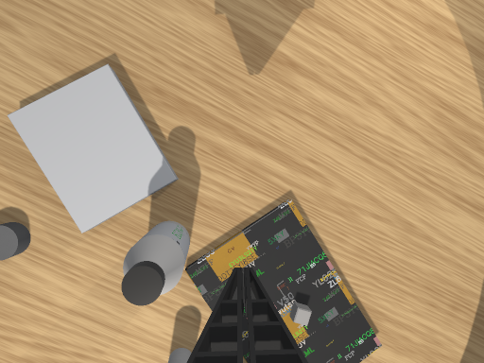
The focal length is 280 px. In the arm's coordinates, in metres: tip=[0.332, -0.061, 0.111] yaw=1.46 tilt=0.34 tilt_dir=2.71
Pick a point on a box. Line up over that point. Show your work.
Box: pixel (94, 147)
Spot straight below the gripper: (222, 221)
Error right in the picture ≈ -0.147 m
Error up in the picture ≈ 0.094 m
Picture right, in the arm's axes = (cos(yaw), sin(yaw)) = (cos(1.46), sin(1.46)) = (0.111, 0.994)
Picture up, in the arm's axes = (-sin(yaw), cos(yaw)) = (-0.994, 0.111)
Move = error right × picture right + error up × picture up = -0.147 × (0.111, 0.994) + 0.094 × (-0.994, 0.111) = (-0.110, -0.136) m
Goal = tip + move = (0.332, -0.061) + (-0.110, -0.136) = (0.222, -0.197) m
Length of the move = √((-0.110)² + (-0.136)²) = 0.175 m
Lined up before the move (within 0.02 m)? 0.175 ≥ 0.02, so no
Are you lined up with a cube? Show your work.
Cube: pixel (301, 314)
Spot straight below the gripper: (222, 221)
Error right in the picture ≈ 0.090 m
Error up in the picture ≈ -0.113 m
Picture right, in the arm's axes = (cos(yaw), sin(yaw)) = (cos(1.46), sin(1.46)) = (0.111, 0.994)
Picture up, in the arm's axes = (-sin(yaw), cos(yaw)) = (-0.994, 0.111)
Move = error right × picture right + error up × picture up = 0.090 × (0.111, 0.994) + (-0.113) × (-0.994, 0.111) = (0.122, 0.077) m
Goal = tip + move = (0.332, -0.061) + (0.122, 0.077) = (0.454, 0.016) m
Length of the move = √(0.122² + 0.077²) = 0.144 m
Lined up (within 0.02 m)? 0.144 ≥ 0.02, so no
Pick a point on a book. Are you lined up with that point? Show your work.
Book: pixel (289, 282)
Spot straight below the gripper: (222, 221)
Error right in the picture ≈ 0.082 m
Error up in the picture ≈ -0.079 m
Picture right, in the arm's axes = (cos(yaw), sin(yaw)) = (cos(1.46), sin(1.46)) = (0.111, 0.994)
Picture up, in the arm's axes = (-sin(yaw), cos(yaw)) = (-0.994, 0.111)
Move = error right × picture right + error up × picture up = 0.082 × (0.111, 0.994) + (-0.079) × (-0.994, 0.111) = (0.088, 0.073) m
Goal = tip + move = (0.332, -0.061) + (0.088, 0.073) = (0.420, 0.012) m
Length of the move = √(0.088² + 0.073²) = 0.114 m
Lined up (within 0.02 m)? 0.114 ≥ 0.02, so no
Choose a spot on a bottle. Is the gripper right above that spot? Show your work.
Bottle: pixel (155, 263)
Spot straight below the gripper: (222, 221)
Error right in the picture ≈ -0.062 m
Error up in the picture ≈ -0.010 m
Picture right, in the arm's axes = (cos(yaw), sin(yaw)) = (cos(1.46), sin(1.46)) = (0.111, 0.994)
Picture up, in the arm's axes = (-sin(yaw), cos(yaw)) = (-0.994, 0.111)
Move = error right × picture right + error up × picture up = -0.062 × (0.111, 0.994) + (-0.010) × (-0.994, 0.111) = (0.003, -0.063) m
Goal = tip + move = (0.332, -0.061) + (0.003, -0.063) = (0.335, -0.124) m
Length of the move = √(0.003² + (-0.063)²) = 0.063 m
Lined up (within 0.02 m)? 0.063 ≥ 0.02, so no
